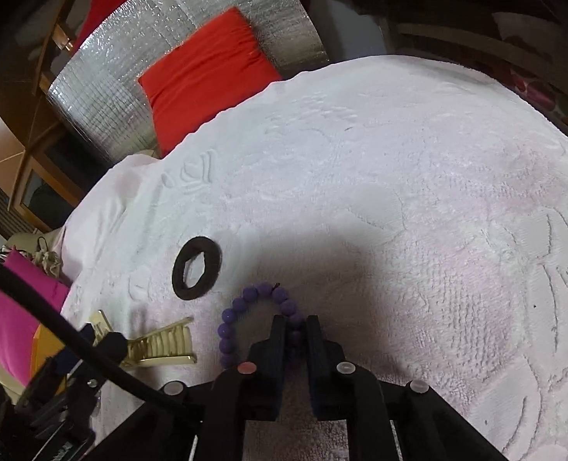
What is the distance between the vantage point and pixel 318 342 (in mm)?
89

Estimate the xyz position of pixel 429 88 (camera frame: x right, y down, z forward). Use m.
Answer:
(0.161, -0.169, 0.200)

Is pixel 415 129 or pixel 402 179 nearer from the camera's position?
pixel 402 179

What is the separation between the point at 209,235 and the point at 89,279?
33.9 cm

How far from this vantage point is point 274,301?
128 mm

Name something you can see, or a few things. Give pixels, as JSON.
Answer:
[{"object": "pink cushion", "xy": [13, 324]}, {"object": "black ring", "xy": [196, 272]}, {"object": "purple bead bracelet", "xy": [250, 316]}]

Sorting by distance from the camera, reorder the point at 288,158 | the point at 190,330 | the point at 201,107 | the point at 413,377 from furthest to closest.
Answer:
the point at 201,107 → the point at 288,158 → the point at 190,330 → the point at 413,377

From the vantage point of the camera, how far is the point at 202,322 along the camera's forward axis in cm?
14.1

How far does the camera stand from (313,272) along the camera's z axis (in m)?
0.131

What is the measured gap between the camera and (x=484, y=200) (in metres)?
0.105

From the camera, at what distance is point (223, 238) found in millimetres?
179

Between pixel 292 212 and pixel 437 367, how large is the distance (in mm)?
130

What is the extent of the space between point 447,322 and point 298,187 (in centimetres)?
13.5

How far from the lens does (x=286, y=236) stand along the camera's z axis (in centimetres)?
15.5

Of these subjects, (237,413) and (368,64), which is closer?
(237,413)

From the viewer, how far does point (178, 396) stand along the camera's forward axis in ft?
0.187

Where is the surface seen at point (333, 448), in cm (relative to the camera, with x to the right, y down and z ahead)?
(2.1, 9.4, 6.9)

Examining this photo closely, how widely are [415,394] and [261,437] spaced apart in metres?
0.079
